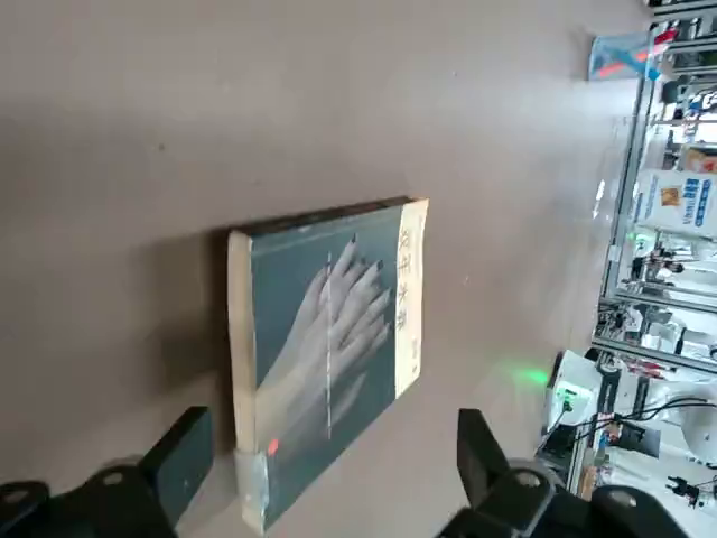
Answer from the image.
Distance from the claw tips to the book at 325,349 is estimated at 10.7 cm.
